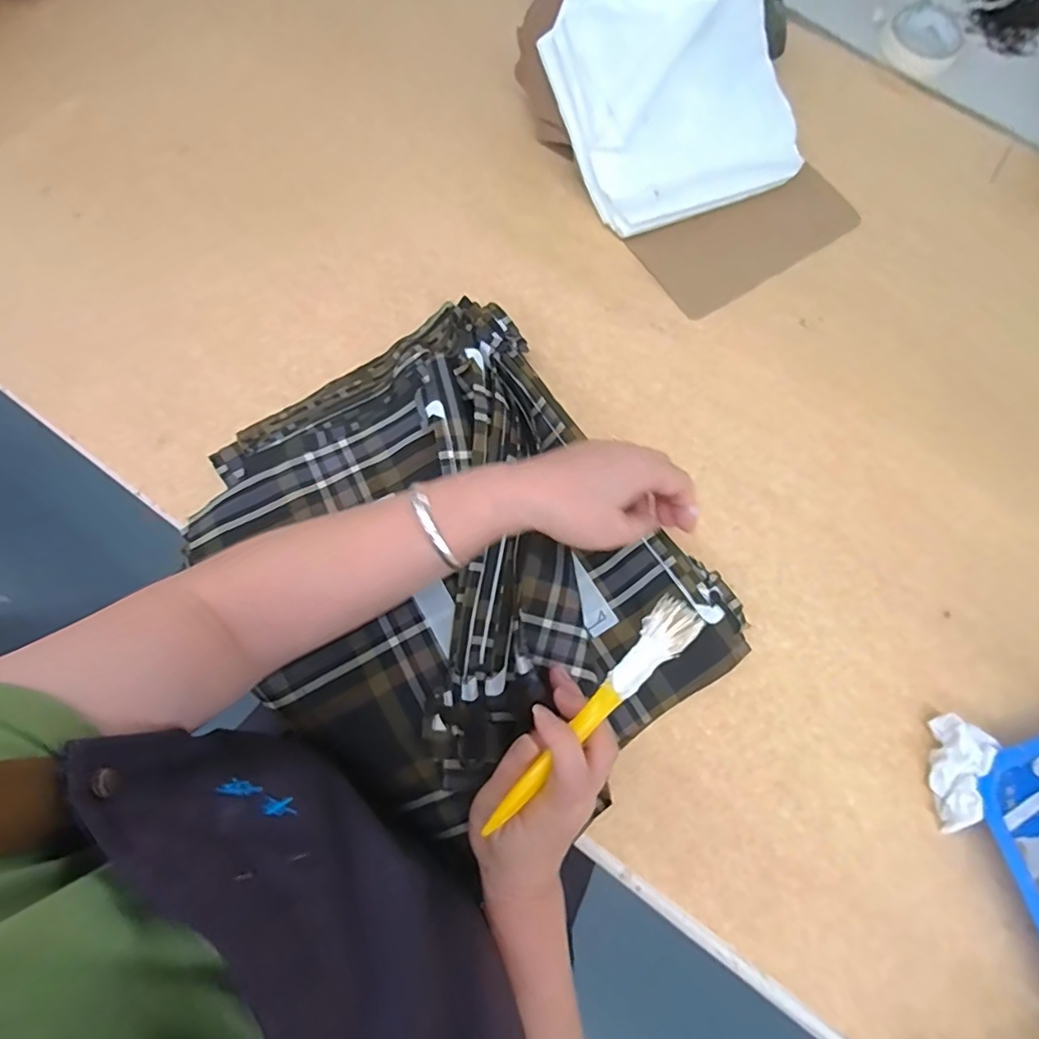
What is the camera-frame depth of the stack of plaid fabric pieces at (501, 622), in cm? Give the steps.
Edge pixels: (327, 384), (623, 748)
True size across the line of sight ~ 35.5 cm
Apparent size = sqrt((623 - 327)**2 + (748 - 384)**2) = 469 px
Focal length ~ 570 px
Depth = focal length * true size / apparent size = 570 * 35.5 / 469 = 43.1 cm
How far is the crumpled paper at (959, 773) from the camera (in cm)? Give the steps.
Edge pixels: (952, 712), (952, 833)
True size across the line of sight ~ 9.2 cm
Apparent size = 833 - 712 = 121 px
Depth = focal length * true size / apparent size = 570 * 9.2 / 121 = 43.3 cm
